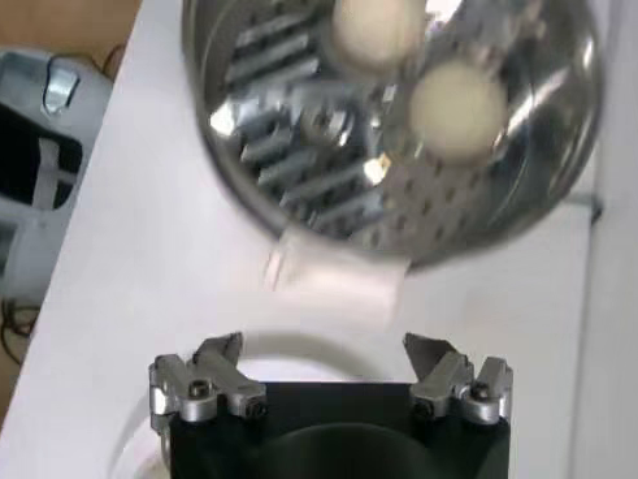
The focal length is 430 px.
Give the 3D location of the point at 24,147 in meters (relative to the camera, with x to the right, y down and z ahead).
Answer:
(-0.599, -0.186, 0.838)

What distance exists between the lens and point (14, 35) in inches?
46.42

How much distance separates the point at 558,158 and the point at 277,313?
0.298 meters

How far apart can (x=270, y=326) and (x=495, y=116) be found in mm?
294

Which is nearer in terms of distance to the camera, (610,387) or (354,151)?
(354,151)

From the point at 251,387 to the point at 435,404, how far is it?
0.213 ft

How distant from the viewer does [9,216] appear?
0.886 metres

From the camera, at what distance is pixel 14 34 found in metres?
1.179

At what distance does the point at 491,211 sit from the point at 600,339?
274mm

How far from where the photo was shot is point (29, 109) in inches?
39.06

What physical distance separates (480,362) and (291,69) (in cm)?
36.9

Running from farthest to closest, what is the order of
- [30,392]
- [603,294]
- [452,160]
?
[603,294], [30,392], [452,160]

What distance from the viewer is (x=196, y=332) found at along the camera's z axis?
0.445 metres

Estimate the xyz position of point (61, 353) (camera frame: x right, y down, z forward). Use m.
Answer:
(-0.263, 0.116, 0.423)

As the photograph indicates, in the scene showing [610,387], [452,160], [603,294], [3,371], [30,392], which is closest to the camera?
[452,160]

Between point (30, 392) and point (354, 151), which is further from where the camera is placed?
point (30, 392)

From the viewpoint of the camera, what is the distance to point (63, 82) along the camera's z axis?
0.992 meters

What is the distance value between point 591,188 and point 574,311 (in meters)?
0.158

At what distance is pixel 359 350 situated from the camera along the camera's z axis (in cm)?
46.7

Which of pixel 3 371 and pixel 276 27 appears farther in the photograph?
pixel 3 371

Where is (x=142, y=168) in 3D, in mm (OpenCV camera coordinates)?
(-196, -78, 465)

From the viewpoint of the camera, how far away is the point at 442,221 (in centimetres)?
35.0

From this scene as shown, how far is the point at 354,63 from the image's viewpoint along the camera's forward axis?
0.360 meters
